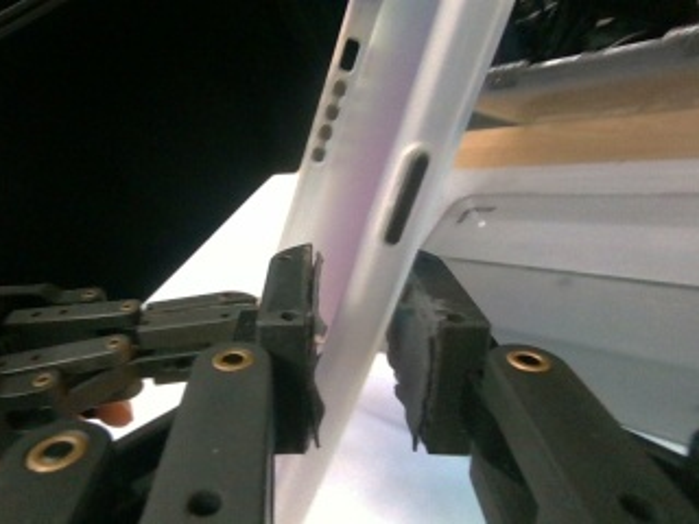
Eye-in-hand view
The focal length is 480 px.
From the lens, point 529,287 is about 30 centimeters away.
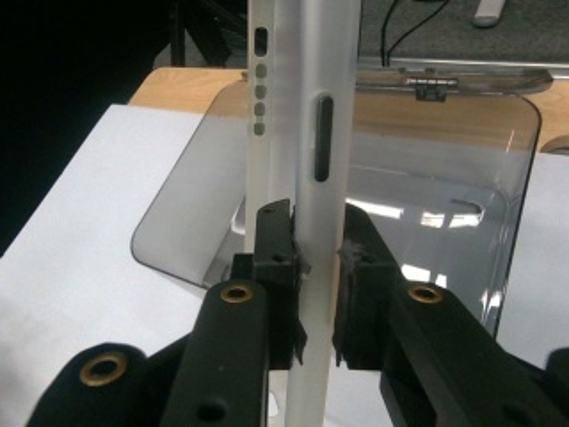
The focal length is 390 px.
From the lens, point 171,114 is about 49 centimeters away.
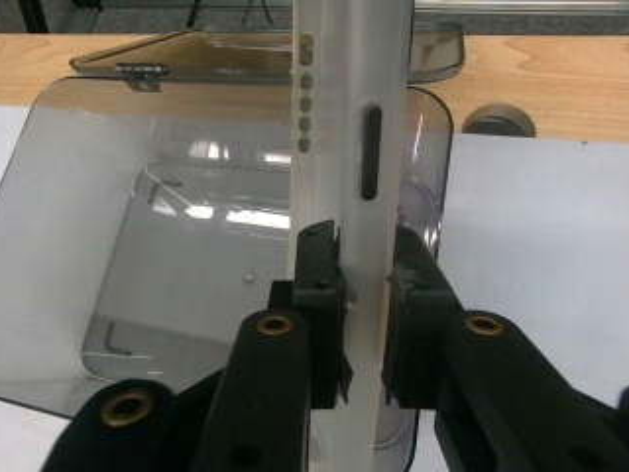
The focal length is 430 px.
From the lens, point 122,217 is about 32 centimeters away.
